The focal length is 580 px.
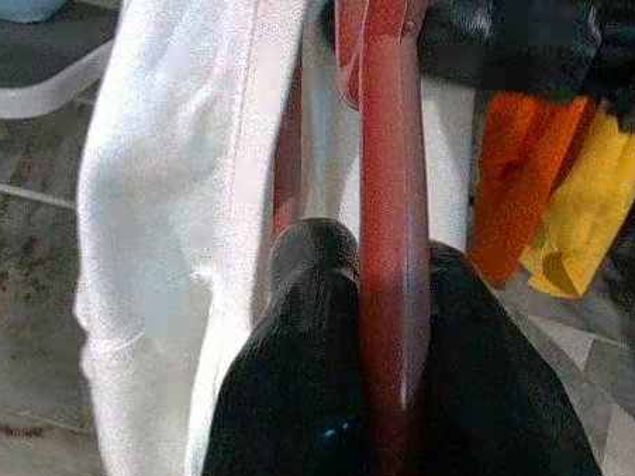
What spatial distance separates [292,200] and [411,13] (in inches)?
3.30

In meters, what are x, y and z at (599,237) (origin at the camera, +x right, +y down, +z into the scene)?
(0.425, -0.001, 0.850)

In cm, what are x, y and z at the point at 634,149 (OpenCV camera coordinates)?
(42.3, -11.8, 74.8)

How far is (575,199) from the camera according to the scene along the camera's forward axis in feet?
2.60

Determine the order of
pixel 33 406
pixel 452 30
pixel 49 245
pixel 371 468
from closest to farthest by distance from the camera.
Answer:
pixel 371 468 < pixel 452 30 < pixel 33 406 < pixel 49 245

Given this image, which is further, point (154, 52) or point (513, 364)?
point (154, 52)

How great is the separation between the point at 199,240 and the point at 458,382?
123mm

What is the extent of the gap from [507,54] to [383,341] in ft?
0.33

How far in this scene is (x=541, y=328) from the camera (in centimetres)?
110.3

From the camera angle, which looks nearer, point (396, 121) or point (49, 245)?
point (396, 121)

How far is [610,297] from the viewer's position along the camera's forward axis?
3.926ft

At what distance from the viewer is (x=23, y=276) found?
96.7cm

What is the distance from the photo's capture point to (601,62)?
0.454 ft

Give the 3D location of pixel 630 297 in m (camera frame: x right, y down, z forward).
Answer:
(0.669, 0.128, 1.205)

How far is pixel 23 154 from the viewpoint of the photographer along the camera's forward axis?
3.942 feet

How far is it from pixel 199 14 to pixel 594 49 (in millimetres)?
97

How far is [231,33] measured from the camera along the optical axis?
0.14 m

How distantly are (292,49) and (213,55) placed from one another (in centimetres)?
2.3

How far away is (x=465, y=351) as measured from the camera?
62mm

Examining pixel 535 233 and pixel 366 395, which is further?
pixel 535 233

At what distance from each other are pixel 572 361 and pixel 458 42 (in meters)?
1.05

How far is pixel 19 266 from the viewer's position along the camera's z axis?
0.98m

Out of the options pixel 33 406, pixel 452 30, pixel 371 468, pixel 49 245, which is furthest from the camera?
pixel 49 245
